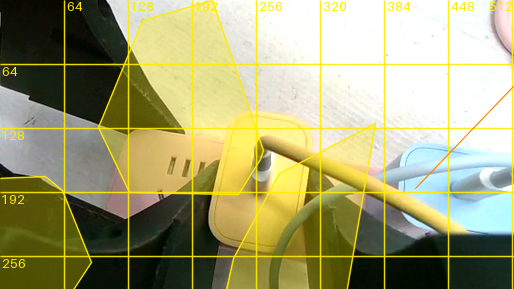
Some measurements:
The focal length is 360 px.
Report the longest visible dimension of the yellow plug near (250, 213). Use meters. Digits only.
0.043
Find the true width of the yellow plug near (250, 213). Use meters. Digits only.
0.027
